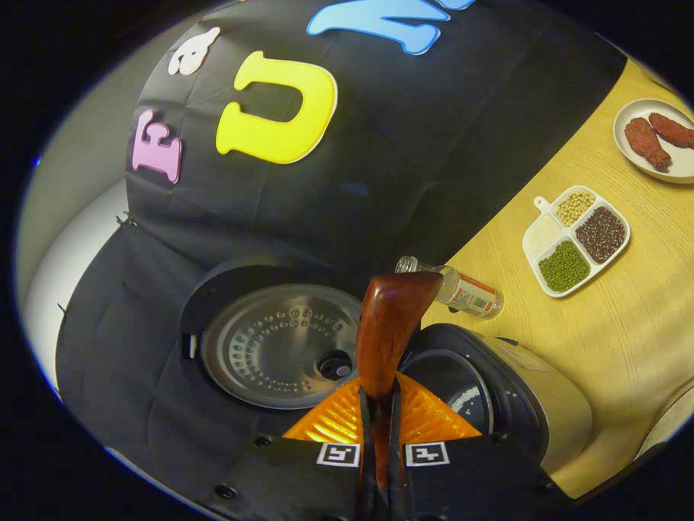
The spot at column 514, row 195 or the spot at column 483, row 105, which one's closer?
A) the spot at column 483, row 105
B) the spot at column 514, row 195
A
Of the spot at column 327, row 295 and the spot at column 522, row 151, is the latter farther from the camera?
A) No
B) Yes
B
What is the depth separation between the spot at column 443, row 214 and the spot at column 237, row 238, the farther of the two?
A) 0.107 metres
B) 0.358 metres
C) 0.196 metres
C
Give me the depth of the spot at column 206, row 352.
A) 0.191 metres
B) 0.019 metres
C) 0.040 metres
D) 0.088 metres
A
